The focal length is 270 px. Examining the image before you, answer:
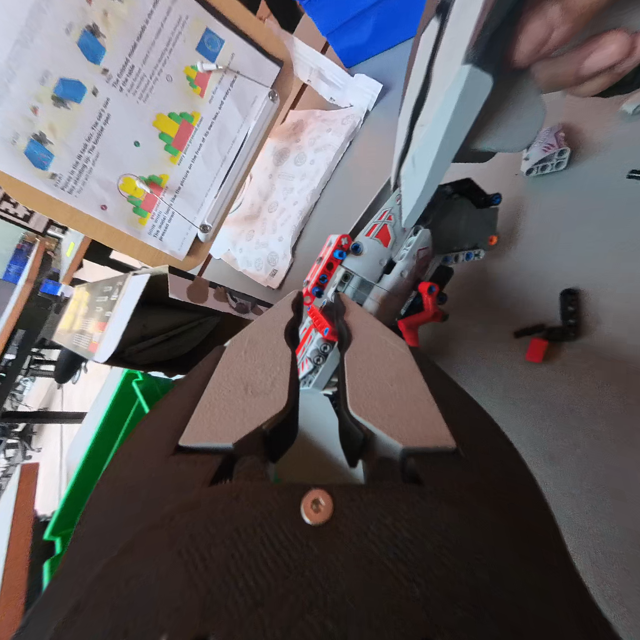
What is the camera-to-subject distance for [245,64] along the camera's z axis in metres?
0.340

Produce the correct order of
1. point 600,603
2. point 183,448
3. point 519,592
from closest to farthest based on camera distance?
1. point 519,592
2. point 183,448
3. point 600,603

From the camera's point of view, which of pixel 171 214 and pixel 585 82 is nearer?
pixel 585 82

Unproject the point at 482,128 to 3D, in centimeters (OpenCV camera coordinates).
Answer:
(7.5, -8.8, 12.3)

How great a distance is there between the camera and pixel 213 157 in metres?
0.345

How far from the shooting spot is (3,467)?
12.677 ft

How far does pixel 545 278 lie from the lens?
176mm

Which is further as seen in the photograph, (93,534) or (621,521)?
(621,521)

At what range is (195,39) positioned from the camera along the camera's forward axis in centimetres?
32.3

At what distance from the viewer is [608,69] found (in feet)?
0.419

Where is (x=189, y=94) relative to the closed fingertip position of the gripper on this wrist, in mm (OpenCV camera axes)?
(-161, -262, 178)

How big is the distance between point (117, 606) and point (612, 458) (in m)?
0.207

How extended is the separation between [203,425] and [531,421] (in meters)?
0.184

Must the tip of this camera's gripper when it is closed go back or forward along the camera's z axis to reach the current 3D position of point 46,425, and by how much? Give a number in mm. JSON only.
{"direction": "forward", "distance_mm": 3321}

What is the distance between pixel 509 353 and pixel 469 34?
0.165 m

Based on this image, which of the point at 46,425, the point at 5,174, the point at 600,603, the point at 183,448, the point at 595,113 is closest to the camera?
the point at 183,448

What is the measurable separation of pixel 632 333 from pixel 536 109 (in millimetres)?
128

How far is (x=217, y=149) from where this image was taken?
1.132 ft

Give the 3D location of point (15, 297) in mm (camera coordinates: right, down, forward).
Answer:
(-1587, -117, 1399)

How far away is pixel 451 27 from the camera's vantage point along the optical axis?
11.4 cm

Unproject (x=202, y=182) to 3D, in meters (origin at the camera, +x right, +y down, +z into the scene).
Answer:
(-0.152, -0.178, 0.346)

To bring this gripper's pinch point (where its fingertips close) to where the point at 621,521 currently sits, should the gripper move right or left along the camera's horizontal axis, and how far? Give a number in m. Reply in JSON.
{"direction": "right", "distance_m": 0.146}

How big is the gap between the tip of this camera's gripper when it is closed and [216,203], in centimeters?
26.6

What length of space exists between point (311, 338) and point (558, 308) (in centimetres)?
15.6

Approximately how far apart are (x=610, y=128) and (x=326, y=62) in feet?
1.201

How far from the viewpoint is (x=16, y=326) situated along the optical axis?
139.3 cm

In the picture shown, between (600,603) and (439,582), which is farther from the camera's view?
(600,603)
